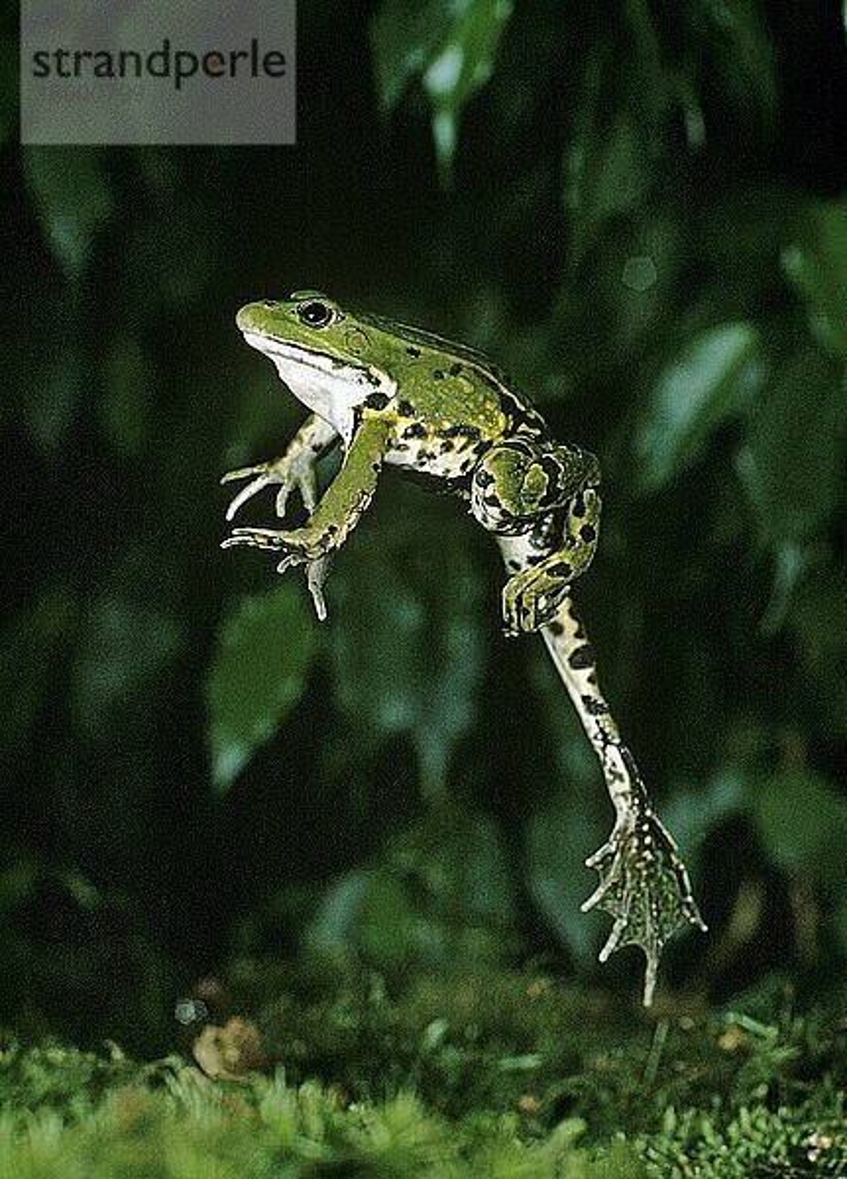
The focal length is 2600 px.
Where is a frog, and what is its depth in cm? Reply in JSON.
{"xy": [500, 492], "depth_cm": 55.3}
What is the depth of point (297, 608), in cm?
75.2
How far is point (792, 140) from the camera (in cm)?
78.4
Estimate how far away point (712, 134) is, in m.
0.78
